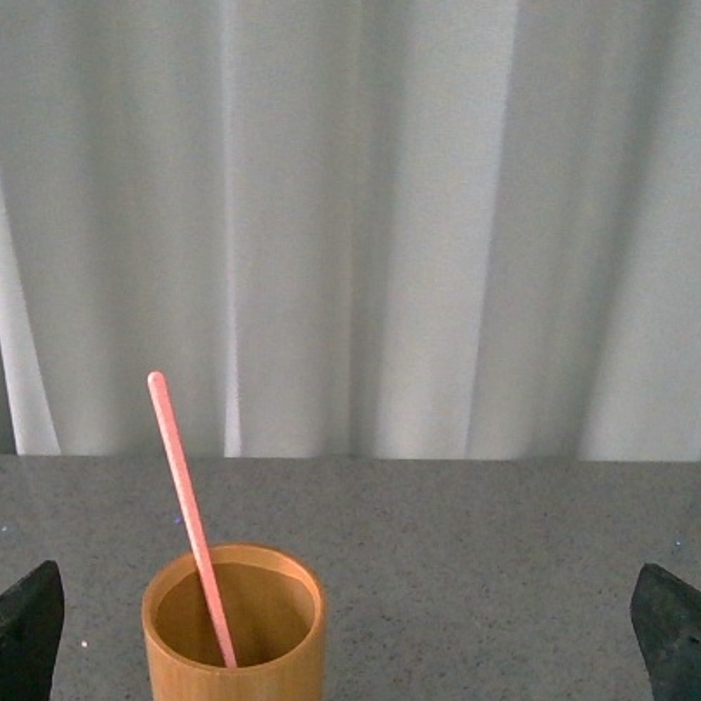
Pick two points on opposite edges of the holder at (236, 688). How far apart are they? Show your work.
True size ≈ 7.4 cm
Opposite edges: (153, 688), (320, 688)
Size in pixels = 320 - 153 = 167 px
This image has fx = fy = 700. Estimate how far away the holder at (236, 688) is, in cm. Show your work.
Distance from the camera = focal length · true size / size in pixels = 700 · 7.4 / 167 = 31.0 cm
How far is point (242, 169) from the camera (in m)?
0.518
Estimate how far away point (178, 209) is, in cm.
56.6
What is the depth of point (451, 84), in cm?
49.0
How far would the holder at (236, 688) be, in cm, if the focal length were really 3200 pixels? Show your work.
Distance from the camera = focal length · true size / size in pixels = 3200 · 7.4 / 167 = 141.8 cm
